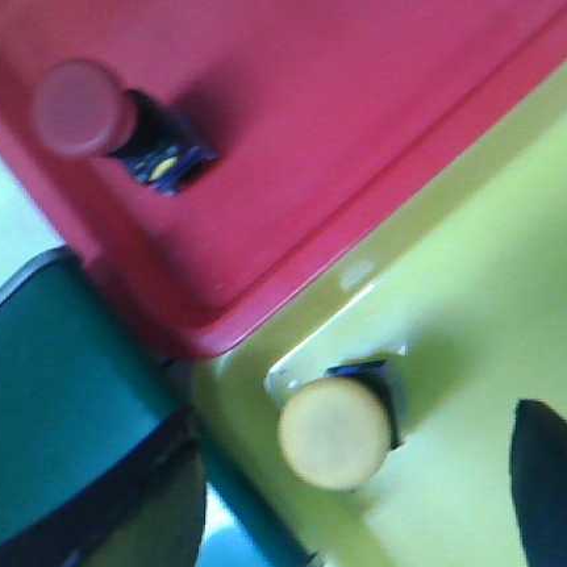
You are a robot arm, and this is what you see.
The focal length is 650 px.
Distance from the claw tips to the yellow button at (x=334, y=430) is estimated at 10.2 cm.
In the tool frame, the up-or-down offset from the tool line to the red tray at (x=334, y=90) is 4.7 cm up.
Measured from the fingertips, the yellow tray at (x=507, y=280) is 17.9 cm away.
